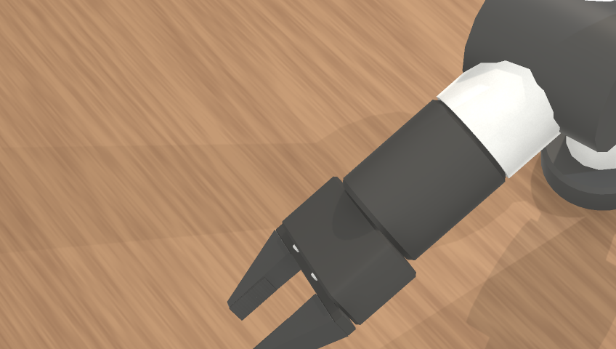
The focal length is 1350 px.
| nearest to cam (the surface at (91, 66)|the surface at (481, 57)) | The surface at (481, 57). |
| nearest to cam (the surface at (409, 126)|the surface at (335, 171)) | The surface at (409, 126). |
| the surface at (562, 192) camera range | 1.164 metres. |
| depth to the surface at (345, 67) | 1.286 metres. |
